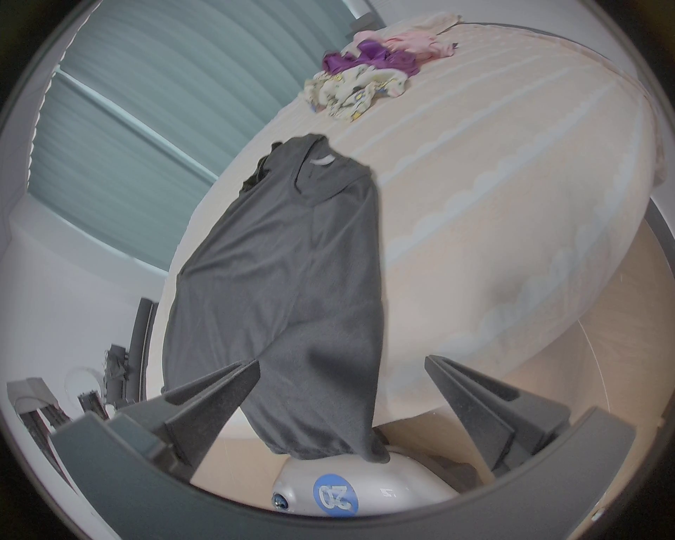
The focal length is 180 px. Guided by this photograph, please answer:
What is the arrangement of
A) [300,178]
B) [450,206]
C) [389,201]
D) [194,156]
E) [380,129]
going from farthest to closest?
1. [194,156]
2. [300,178]
3. [380,129]
4. [389,201]
5. [450,206]

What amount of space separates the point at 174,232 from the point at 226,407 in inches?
94.00

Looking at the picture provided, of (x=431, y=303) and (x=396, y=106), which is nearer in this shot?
(x=431, y=303)

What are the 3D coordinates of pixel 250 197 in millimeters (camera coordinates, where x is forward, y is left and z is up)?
(344, 182, 152)

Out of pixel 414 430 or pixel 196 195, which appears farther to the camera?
pixel 196 195

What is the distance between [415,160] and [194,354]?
0.427m

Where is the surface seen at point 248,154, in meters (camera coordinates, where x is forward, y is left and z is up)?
(0.688, 0.398, 0.519)

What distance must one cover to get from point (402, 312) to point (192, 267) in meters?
0.526

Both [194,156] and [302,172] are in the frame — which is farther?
[194,156]

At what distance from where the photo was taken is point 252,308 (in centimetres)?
19.7

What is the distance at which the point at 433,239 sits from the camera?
0.381ft

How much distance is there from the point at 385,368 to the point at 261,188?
0.359 metres

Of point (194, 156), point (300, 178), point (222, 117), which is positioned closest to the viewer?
point (300, 178)

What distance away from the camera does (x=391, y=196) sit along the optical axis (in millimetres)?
151

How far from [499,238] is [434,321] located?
6.7cm

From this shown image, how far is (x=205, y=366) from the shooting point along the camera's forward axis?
223 millimetres

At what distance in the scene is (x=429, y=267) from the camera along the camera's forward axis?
11.1cm

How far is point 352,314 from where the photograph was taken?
0.114 metres

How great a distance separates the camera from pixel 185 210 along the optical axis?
1.467 meters

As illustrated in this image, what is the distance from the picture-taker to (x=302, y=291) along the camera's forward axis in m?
0.155

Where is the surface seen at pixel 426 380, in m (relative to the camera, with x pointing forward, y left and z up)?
(0.089, -0.052, -0.063)

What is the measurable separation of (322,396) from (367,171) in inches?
7.89

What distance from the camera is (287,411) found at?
121 millimetres
